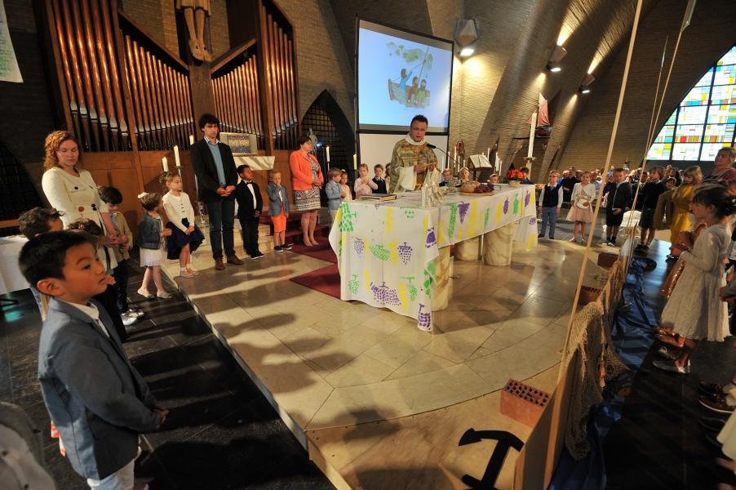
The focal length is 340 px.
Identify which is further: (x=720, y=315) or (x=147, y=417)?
(x=720, y=315)

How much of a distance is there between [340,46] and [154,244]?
8.20 m

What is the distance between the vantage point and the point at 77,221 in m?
2.44

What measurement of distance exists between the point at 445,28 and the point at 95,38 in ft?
25.4

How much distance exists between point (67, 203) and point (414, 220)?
8.88 feet

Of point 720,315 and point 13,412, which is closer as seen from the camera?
point 13,412

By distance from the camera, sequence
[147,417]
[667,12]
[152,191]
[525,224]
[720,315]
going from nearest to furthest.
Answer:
[147,417], [720,315], [525,224], [152,191], [667,12]

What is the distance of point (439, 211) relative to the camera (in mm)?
2871

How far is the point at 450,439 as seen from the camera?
5.99 ft

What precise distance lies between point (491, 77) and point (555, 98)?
6.34 m

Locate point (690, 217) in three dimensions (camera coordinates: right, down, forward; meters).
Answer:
(4.34, -0.37, 4.57)

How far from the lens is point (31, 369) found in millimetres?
2682

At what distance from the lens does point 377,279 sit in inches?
127

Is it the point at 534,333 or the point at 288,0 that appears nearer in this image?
the point at 534,333

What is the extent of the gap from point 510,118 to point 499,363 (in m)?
11.4

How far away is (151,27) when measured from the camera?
678 centimetres

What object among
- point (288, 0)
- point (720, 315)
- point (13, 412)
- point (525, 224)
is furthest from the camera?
point (288, 0)

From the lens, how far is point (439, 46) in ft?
25.9

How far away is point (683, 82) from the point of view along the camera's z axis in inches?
640

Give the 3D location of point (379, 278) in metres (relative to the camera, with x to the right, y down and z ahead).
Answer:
(0.10, 0.31, 3.21)

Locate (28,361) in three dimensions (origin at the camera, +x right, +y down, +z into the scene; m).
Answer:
(-2.81, 0.96, 2.81)

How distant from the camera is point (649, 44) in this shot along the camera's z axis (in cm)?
1623

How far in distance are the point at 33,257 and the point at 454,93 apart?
1084 centimetres
